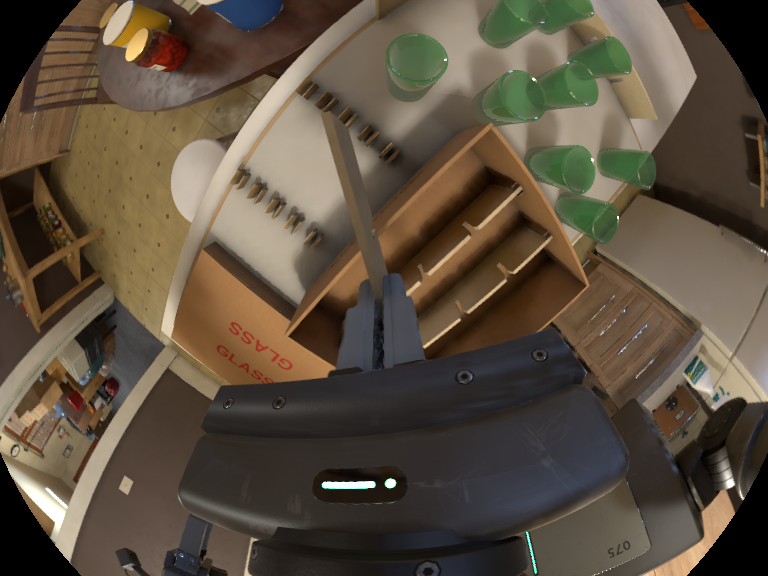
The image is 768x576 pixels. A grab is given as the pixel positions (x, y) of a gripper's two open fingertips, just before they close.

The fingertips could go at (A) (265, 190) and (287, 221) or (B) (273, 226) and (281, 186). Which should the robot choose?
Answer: B

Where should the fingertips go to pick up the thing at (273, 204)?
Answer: [[267, 221], [289, 191]]

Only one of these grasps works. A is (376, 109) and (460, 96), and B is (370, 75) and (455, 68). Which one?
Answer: B

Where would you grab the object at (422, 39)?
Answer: [[374, 60], [450, 83]]

